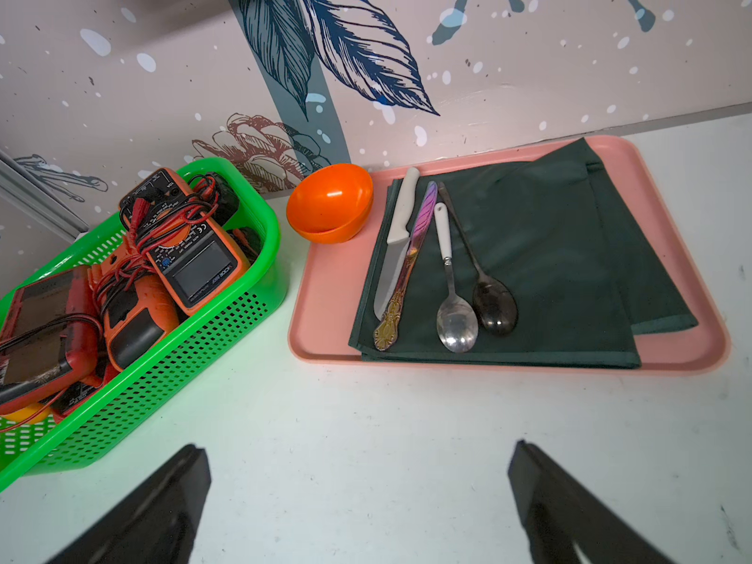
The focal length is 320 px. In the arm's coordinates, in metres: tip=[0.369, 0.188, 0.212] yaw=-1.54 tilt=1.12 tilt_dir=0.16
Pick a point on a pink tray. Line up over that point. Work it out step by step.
Pink tray: pixel (332, 301)
Where the gripper would land: (424, 504)
Offset right in the image ≈ -0.084 m
Offset up in the image ≈ 0.186 m
Image right, in the arm's axes = (cos(yaw), sin(yaw)) = (cos(-1.54), sin(-1.54)) = (0.031, -1.000)
Image up, in the arm's axes = (-sin(yaw), cos(yaw)) = (1.000, 0.031)
Move = offset right × image right + offset up × image up = -0.084 × (0.031, -1.000) + 0.186 × (1.000, 0.031) = (0.183, 0.090) m
Goal = tip + move = (0.369, 0.188) + (0.183, 0.090) = (0.552, 0.278) m
Distance to move = √(0.183² + 0.090²) = 0.204 m
Lined up already (within 0.02 m)? 0.204 ≥ 0.02, so no
